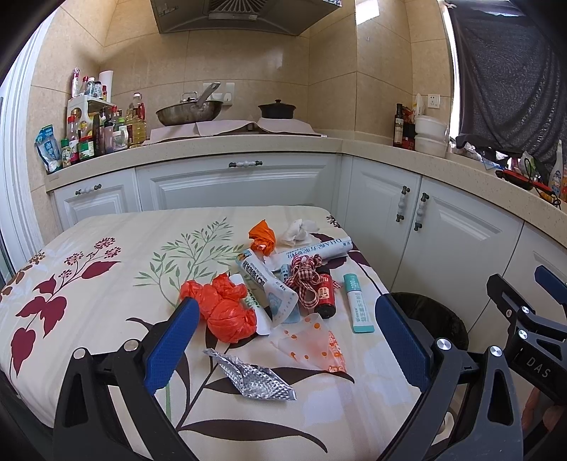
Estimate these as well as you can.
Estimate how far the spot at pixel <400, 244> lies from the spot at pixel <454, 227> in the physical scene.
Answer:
about 0.222 m
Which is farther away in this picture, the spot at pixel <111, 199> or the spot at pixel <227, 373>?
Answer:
the spot at pixel <111, 199>
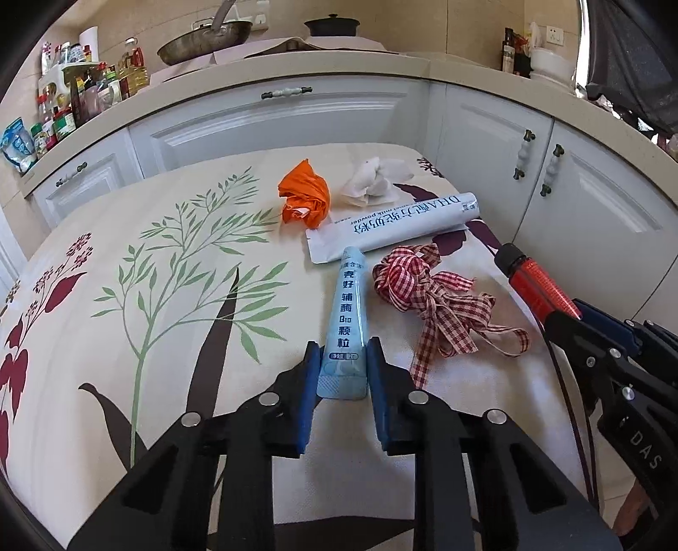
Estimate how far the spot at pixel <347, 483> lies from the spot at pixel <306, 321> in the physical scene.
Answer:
about 0.088 m
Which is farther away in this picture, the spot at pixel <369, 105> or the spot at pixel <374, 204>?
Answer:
the spot at pixel <369, 105>
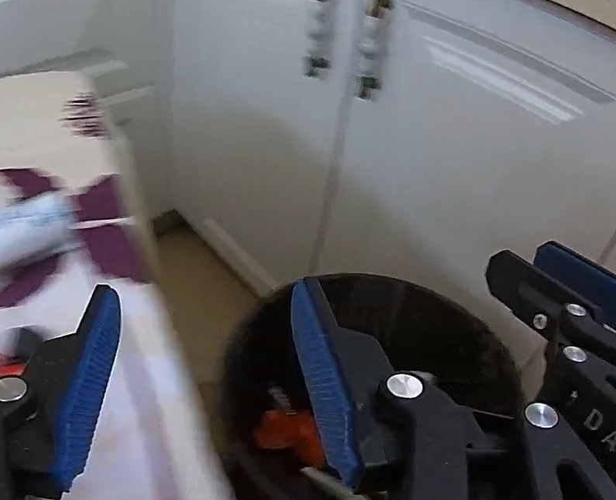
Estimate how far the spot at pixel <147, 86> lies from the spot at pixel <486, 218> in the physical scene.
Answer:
about 0.628 m
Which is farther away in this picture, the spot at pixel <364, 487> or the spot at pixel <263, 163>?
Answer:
the spot at pixel <263, 163>
